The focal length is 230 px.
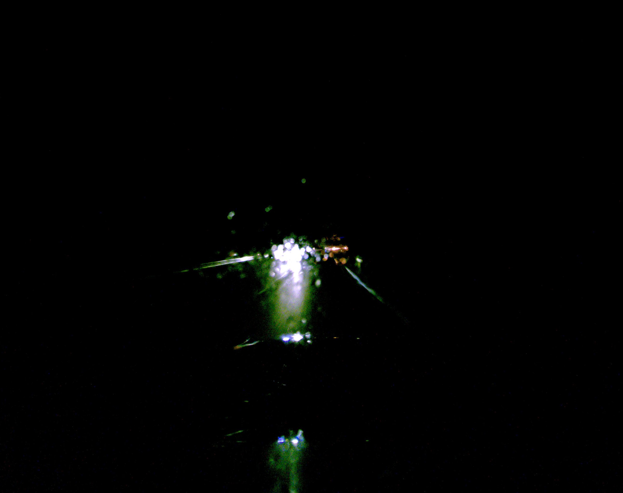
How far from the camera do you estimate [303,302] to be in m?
6.69

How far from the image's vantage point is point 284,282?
9.97 metres

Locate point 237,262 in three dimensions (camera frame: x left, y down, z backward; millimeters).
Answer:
(5761, 1292, -17030)

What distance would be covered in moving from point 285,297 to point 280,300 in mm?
467

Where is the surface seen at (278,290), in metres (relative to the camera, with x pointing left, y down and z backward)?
(1.31, 1.59, -8.30)

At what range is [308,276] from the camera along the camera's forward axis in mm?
12057

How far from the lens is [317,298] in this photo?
699cm

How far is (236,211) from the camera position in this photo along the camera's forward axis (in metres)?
16.9

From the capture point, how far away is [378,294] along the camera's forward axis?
727cm

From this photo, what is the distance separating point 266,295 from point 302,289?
1472mm

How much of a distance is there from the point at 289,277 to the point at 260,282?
2.00 metres

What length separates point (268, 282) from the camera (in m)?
9.97

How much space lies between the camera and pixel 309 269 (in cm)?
1602

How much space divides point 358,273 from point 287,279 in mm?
3671

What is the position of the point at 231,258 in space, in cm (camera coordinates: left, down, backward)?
(615, 93, -1700)

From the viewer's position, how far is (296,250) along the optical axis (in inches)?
1037
